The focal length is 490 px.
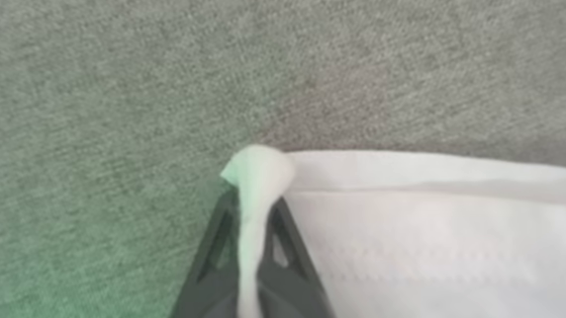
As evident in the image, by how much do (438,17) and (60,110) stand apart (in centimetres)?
8.2

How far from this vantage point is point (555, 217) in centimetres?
10.3

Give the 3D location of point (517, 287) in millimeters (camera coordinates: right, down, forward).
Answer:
(47, 26, 103)

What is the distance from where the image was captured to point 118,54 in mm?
101

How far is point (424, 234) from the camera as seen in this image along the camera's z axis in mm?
101

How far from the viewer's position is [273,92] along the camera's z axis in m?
0.101

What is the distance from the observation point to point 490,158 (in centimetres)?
10.6

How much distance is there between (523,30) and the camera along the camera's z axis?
0.105m

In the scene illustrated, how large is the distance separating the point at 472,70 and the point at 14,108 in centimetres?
9.7

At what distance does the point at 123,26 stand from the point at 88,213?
0.040 metres

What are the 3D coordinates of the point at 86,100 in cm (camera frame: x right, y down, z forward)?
(-4.1, -1.2, 9.9)

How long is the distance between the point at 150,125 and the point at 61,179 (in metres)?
0.021

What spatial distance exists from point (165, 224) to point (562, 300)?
8.2 cm

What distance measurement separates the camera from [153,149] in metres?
0.099

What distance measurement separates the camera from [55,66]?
0.327ft

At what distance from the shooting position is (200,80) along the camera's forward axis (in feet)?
0.329

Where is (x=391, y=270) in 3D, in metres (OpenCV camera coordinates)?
(0.021, 0.022, 0.100)

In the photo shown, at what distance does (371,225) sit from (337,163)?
0.56 inches
